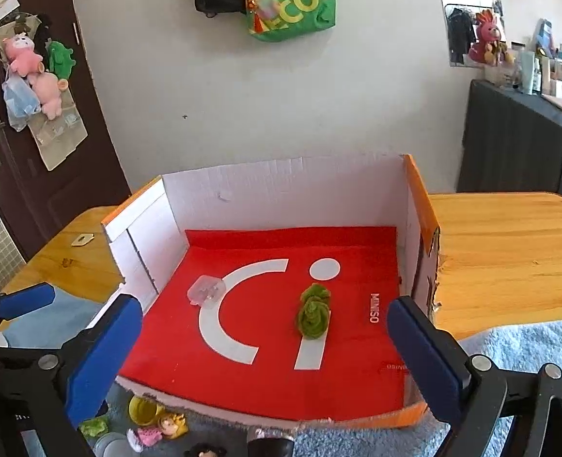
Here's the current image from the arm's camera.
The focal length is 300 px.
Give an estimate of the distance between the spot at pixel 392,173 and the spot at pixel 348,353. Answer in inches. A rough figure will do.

7

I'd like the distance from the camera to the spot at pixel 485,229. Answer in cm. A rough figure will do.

32

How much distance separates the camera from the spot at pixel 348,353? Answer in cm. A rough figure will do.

22

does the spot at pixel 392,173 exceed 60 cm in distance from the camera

No.

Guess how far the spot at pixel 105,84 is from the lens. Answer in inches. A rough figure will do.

50

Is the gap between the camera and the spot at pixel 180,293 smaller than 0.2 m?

No.

